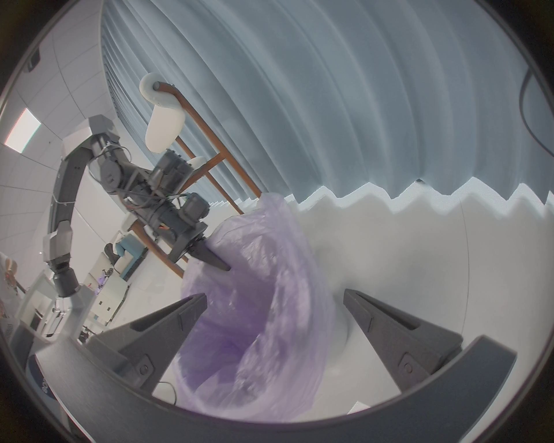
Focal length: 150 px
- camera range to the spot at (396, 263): 28.4 cm
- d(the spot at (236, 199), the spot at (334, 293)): 106.4 cm
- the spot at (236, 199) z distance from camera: 121.4 cm
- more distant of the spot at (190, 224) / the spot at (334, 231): The spot at (334, 231)
